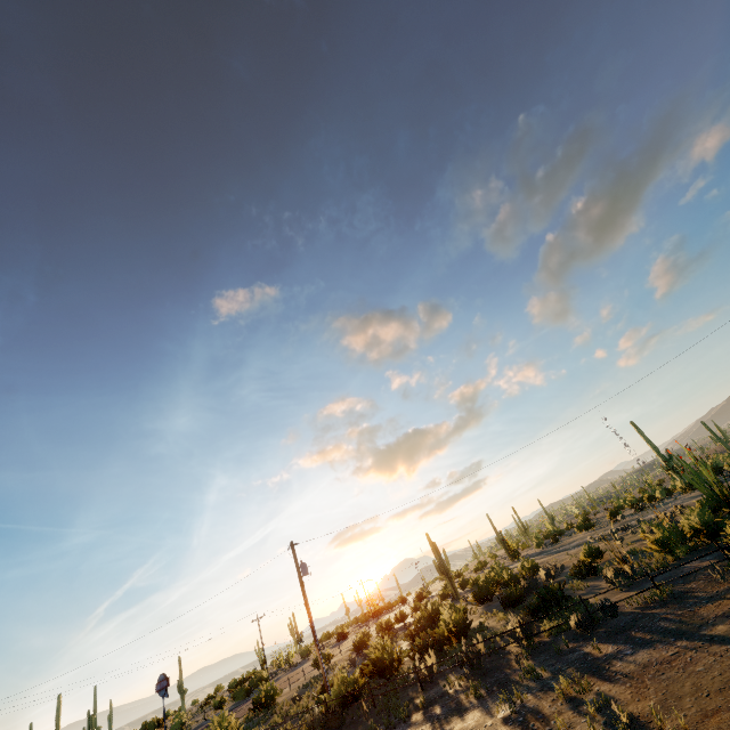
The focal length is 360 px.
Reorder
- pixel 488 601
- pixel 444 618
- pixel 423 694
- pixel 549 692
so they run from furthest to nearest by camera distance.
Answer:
pixel 488 601
pixel 444 618
pixel 423 694
pixel 549 692

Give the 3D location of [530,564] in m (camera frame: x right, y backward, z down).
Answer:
(15.83, -34.81, 18.98)

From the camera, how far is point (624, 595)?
16.2 metres

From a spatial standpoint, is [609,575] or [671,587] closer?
[671,587]

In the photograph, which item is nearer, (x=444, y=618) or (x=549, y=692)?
(x=549, y=692)

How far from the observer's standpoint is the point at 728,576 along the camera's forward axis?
42.7 ft

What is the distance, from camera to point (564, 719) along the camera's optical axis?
8.68 m

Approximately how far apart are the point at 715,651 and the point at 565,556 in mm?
38022

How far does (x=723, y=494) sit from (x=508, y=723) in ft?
75.8

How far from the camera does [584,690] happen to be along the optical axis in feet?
30.3

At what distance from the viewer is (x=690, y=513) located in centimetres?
2016

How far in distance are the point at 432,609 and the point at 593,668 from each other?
26.4 meters

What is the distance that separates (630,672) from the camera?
9.49m

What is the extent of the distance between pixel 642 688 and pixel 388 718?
30.7ft

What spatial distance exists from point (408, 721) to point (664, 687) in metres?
9.03

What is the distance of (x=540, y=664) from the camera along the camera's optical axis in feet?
42.1

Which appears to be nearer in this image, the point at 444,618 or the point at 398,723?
the point at 398,723

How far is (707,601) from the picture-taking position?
11703 millimetres

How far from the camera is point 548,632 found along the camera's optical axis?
15.4 m

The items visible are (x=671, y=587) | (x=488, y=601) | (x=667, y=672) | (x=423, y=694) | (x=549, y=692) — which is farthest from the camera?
(x=488, y=601)

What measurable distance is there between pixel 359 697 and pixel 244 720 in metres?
15.3

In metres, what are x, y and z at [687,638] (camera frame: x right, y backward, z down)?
(8.72, -9.88, 7.40)

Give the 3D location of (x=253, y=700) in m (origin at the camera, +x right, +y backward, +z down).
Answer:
(-8.55, -28.05, 25.81)
